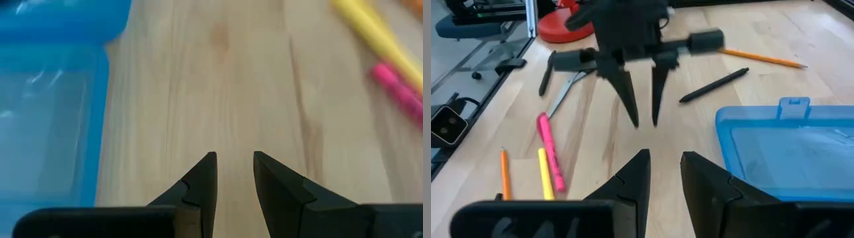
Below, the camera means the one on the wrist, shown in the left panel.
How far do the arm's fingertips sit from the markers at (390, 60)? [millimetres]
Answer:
127 mm from the fingertips.
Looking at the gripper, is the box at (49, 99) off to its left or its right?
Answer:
I'd say left.
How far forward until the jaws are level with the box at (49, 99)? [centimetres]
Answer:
Around 6.4 cm forward.
